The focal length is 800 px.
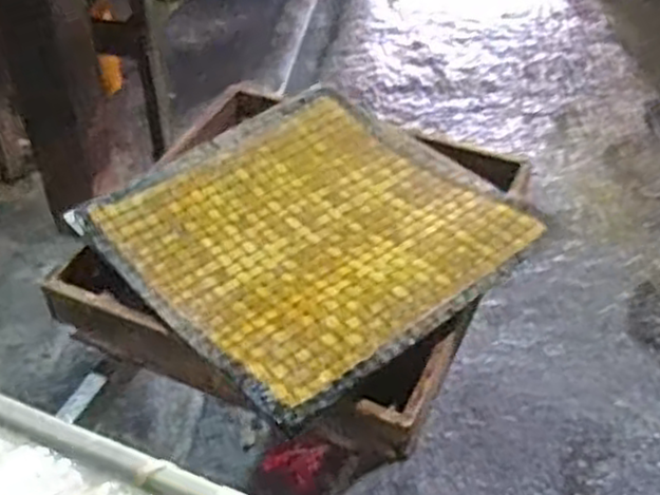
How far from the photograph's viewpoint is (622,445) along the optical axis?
65.34 inches

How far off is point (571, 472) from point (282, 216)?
0.877 metres

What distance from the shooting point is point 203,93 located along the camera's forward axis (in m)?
2.875

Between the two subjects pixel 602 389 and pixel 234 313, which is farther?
pixel 602 389

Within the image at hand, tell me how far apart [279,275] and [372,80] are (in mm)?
1701

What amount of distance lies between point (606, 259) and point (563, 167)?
35.7 centimetres

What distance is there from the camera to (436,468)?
161.9cm

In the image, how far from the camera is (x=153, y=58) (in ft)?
6.112

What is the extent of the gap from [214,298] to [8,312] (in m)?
1.109

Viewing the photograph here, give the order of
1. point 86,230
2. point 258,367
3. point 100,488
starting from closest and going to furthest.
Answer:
point 100,488
point 258,367
point 86,230

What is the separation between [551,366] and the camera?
1.812m

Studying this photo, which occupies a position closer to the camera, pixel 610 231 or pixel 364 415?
pixel 364 415

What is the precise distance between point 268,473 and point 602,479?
0.665 metres

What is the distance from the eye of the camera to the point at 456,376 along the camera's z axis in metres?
1.781

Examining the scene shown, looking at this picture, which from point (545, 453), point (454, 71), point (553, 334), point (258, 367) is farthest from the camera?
point (454, 71)

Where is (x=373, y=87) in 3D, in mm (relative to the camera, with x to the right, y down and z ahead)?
(141, -525, 2625)

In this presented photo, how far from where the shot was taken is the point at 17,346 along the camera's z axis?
1.869 m

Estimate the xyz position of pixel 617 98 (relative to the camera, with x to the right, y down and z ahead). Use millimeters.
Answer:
(915, -476, 2596)

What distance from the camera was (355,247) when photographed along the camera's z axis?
3.594 ft

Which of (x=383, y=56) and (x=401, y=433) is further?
(x=383, y=56)

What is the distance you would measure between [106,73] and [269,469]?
1.358 metres

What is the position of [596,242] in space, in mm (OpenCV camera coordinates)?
(690, -14, 2112)

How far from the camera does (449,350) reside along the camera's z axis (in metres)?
1.012
